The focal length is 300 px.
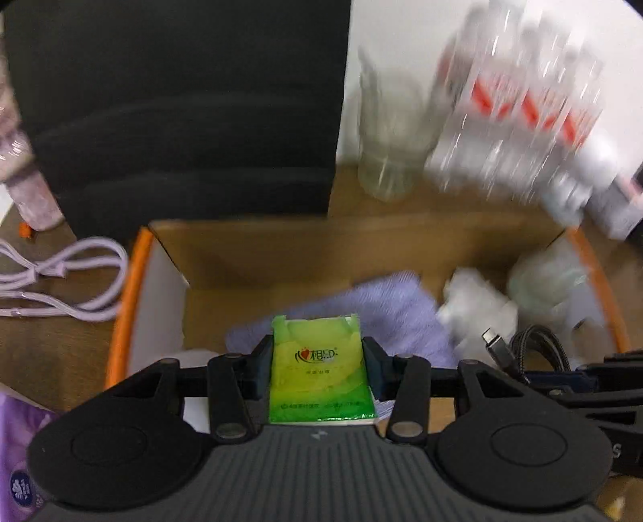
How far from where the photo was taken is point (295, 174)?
209 millimetres

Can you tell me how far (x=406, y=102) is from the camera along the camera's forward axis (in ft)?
0.82

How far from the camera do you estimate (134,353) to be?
126 mm

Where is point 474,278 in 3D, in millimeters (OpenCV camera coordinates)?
(120, 6, 214)

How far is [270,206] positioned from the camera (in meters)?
0.23

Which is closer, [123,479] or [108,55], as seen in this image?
[123,479]

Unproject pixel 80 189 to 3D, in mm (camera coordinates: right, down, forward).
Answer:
(-207, -69, 190)

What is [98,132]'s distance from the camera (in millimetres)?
155

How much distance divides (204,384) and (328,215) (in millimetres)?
212

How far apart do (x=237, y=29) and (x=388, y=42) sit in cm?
16.3

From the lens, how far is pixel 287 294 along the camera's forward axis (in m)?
0.22

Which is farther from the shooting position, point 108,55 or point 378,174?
point 378,174

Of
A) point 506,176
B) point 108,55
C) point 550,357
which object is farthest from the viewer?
point 506,176

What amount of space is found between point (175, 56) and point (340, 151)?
214mm

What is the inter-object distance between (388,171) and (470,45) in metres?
0.15

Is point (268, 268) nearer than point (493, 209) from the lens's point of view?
Yes

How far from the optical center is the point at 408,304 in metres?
0.20

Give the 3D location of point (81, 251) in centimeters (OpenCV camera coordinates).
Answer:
(-22.9, -1.7, 21.9)

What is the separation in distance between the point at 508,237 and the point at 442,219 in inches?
2.59

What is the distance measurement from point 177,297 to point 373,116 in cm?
23.0

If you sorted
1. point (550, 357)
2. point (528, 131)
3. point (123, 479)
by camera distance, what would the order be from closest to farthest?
point (123, 479), point (550, 357), point (528, 131)

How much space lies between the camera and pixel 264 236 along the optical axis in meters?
0.18

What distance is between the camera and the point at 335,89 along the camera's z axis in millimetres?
155
